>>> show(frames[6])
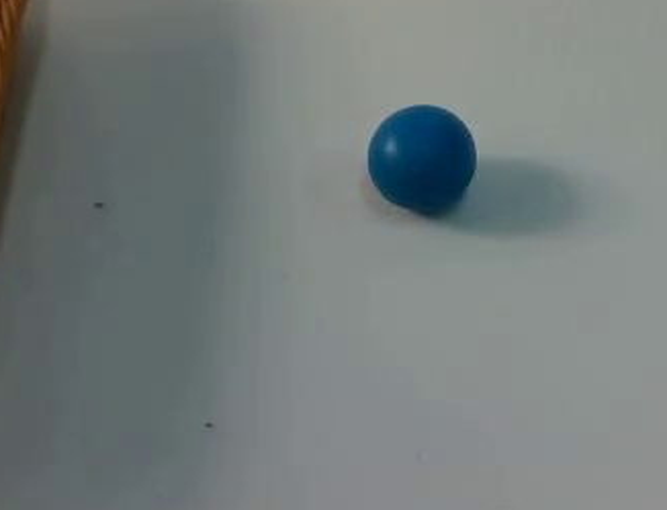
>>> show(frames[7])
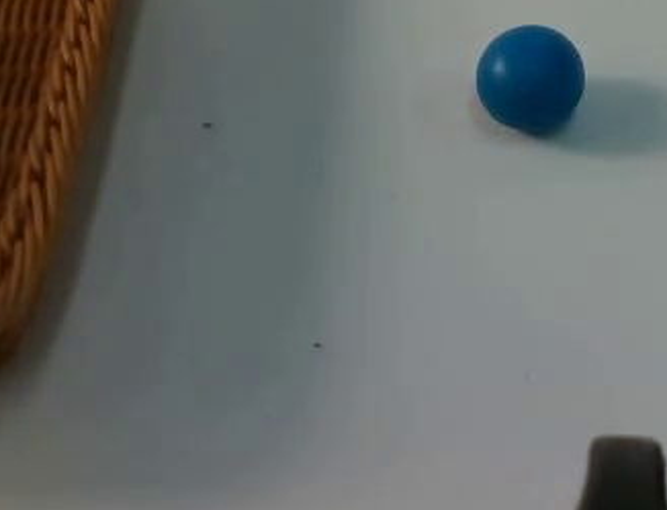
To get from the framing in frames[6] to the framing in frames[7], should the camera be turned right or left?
left

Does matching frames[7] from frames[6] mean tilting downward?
yes

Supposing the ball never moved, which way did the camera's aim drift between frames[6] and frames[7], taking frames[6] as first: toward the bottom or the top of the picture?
the bottom

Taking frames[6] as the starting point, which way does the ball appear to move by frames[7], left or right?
right

